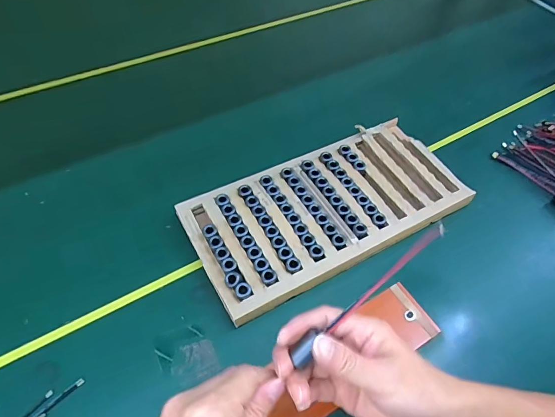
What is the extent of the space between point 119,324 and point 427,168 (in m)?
0.441

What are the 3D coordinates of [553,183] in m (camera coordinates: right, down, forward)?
(0.407, -0.037, 0.532)

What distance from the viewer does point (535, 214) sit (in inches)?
20.71

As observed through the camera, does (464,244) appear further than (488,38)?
No

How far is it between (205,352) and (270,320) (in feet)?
0.248

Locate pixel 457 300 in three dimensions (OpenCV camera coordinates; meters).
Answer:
(0.215, 0.109, 0.431)

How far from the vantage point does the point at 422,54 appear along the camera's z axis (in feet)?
2.450

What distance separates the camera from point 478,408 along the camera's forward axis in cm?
27.6

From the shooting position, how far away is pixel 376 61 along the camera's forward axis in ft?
2.514

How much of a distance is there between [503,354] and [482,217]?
19.8 cm

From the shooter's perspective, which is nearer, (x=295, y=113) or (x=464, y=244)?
(x=464, y=244)

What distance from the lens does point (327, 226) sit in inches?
18.26

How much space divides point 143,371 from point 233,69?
0.690 metres

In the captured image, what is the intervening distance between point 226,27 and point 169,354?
1450 millimetres

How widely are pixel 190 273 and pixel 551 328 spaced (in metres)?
0.433

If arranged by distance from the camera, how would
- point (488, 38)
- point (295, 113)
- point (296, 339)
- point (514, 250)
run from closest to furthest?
point (296, 339), point (514, 250), point (295, 113), point (488, 38)

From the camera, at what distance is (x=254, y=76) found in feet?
2.933

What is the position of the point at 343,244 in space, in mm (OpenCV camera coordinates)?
(80, 44, 452)

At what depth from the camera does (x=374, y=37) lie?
81.4 centimetres

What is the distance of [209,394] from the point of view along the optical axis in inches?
9.45

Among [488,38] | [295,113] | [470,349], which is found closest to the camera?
[470,349]

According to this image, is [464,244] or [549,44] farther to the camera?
[549,44]

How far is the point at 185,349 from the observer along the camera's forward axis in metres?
0.406
